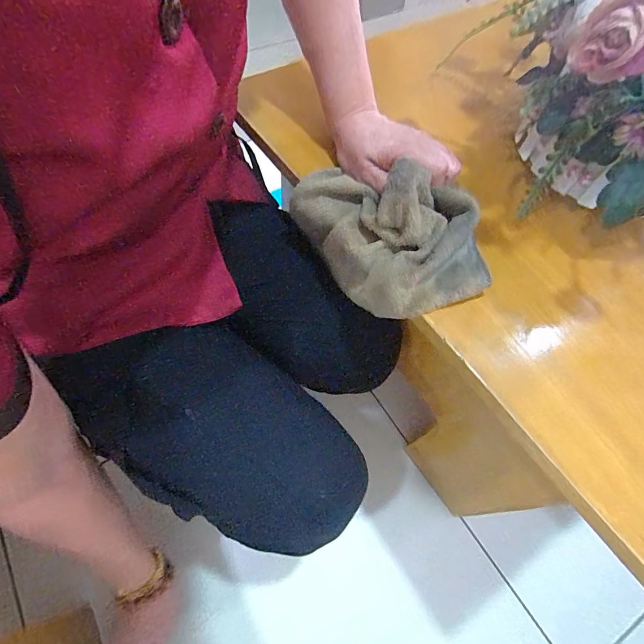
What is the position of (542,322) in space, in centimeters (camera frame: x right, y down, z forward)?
(18.0, 0.2, 31.8)

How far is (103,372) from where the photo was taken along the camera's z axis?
305 millimetres

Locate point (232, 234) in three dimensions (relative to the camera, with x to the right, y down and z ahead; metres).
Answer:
(-0.092, -0.087, 0.388)

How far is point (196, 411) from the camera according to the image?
0.341m

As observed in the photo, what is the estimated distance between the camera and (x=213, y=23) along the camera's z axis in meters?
0.215

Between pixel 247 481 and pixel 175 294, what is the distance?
185 mm

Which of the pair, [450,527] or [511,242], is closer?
[511,242]

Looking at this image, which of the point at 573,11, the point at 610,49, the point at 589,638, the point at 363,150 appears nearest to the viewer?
the point at 610,49

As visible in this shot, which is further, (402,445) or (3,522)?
(402,445)

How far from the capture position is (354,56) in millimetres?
360

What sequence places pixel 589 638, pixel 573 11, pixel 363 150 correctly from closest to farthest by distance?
pixel 573 11
pixel 363 150
pixel 589 638

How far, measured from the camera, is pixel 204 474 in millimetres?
325

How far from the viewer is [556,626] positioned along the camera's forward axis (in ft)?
1.603

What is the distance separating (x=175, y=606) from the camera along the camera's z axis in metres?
0.449

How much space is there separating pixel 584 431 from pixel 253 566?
1.429 feet

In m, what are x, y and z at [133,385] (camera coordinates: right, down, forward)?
(-0.165, 0.057, 0.316)

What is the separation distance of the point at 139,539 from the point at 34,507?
0.144 meters

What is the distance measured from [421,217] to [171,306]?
231 mm

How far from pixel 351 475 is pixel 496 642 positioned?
1.288 feet

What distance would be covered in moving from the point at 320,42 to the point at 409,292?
0.240 meters

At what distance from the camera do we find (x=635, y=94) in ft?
0.950

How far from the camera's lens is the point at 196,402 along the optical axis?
1.127 feet

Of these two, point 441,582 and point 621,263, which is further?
point 441,582
